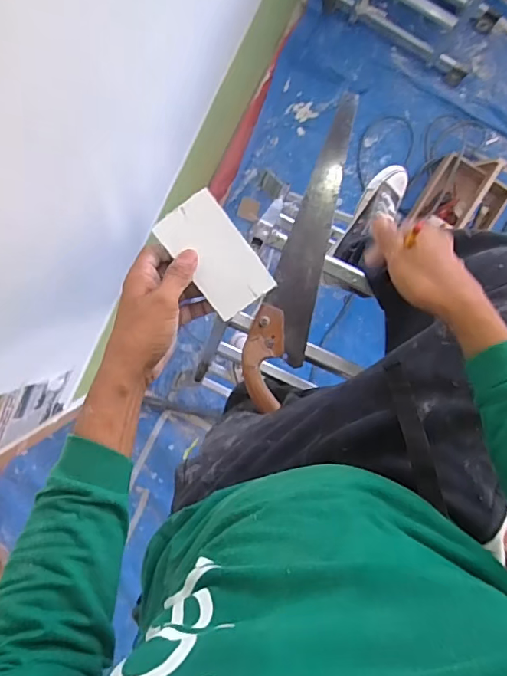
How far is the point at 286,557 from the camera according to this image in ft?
1.090

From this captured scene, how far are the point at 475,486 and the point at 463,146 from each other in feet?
5.067

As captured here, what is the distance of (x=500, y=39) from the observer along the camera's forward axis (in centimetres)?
171.8

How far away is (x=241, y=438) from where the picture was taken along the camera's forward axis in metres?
0.682

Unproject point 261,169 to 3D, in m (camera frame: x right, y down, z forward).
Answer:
(0.029, -0.609, 1.777)

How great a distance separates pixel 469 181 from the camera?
1736mm

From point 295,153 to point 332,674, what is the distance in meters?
1.738

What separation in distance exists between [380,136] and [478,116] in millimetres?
346

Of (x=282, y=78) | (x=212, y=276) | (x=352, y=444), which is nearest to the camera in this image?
(x=212, y=276)

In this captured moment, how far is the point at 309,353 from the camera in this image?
83.9 centimetres

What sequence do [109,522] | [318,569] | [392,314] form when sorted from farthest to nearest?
1. [392,314]
2. [109,522]
3. [318,569]

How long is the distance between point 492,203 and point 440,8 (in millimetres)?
674

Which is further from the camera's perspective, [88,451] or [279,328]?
[279,328]

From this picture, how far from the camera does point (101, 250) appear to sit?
103.4 cm

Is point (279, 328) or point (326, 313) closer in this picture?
point (279, 328)

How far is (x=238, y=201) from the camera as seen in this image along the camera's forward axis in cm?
177.2

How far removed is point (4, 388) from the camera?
0.883 m

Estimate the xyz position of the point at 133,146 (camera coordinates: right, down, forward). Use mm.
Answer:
(-245, -392, 1002)

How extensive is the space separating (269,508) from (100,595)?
6.32 inches

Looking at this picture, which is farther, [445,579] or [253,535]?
[253,535]

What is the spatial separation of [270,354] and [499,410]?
439 mm

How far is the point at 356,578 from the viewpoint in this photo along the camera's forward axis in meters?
0.296

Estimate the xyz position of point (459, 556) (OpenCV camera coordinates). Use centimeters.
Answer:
(15.7, 16.7, 37.6)
